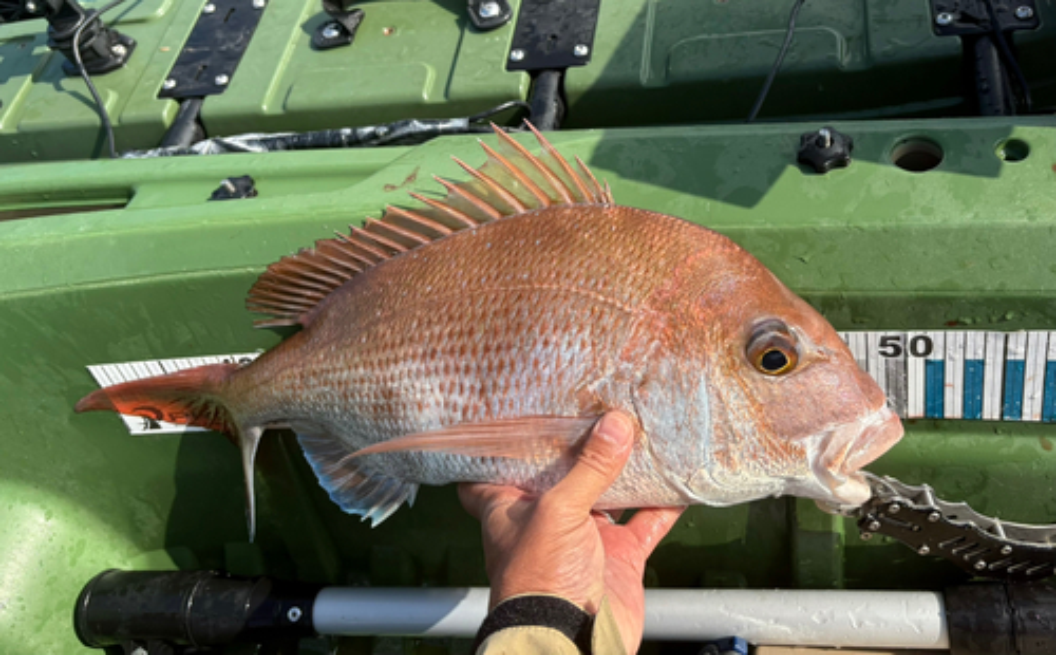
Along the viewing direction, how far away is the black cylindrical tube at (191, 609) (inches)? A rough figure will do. 28
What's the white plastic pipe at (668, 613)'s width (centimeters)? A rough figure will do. 3
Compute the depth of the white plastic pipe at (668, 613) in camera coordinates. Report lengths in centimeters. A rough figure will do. 64
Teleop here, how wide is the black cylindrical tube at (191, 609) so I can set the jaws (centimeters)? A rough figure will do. 5
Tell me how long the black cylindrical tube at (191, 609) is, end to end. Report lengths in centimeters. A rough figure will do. 16
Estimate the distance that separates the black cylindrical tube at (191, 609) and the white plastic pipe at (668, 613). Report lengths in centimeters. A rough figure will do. 33
